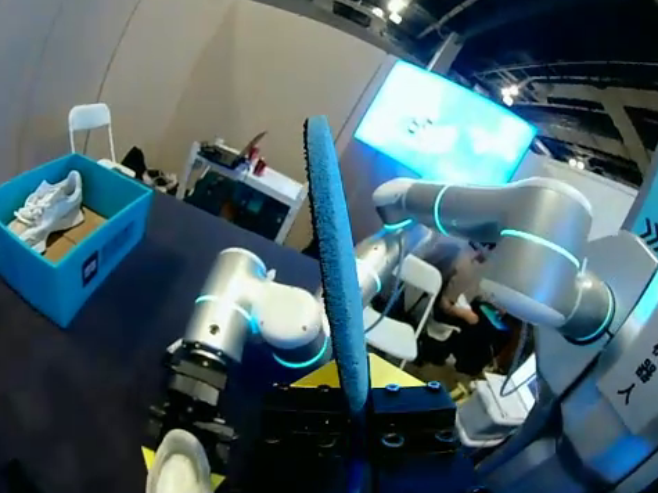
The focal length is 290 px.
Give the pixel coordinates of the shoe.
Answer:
(176, 488)

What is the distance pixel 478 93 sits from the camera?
1.41m

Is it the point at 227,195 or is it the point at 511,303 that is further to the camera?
the point at 227,195

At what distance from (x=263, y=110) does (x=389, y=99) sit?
1014mm

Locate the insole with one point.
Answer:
(337, 263)

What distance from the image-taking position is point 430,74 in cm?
155.3

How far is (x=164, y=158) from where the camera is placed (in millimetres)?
2350

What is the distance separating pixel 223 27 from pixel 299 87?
0.97 m

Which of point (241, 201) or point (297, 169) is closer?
point (241, 201)

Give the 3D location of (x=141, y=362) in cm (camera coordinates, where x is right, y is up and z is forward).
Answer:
(-33.3, -20.0, 40.9)

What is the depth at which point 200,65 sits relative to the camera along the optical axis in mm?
2020

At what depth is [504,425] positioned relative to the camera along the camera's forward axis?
1.16 m

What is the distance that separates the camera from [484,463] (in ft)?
1.82

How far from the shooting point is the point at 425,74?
156.8 centimetres

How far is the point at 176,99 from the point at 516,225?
2712 millimetres

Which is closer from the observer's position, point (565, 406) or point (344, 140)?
point (565, 406)

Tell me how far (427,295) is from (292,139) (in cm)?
153.1

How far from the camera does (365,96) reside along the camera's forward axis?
6.583ft

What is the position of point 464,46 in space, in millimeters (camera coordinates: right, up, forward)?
(2681, 4171, 4532)
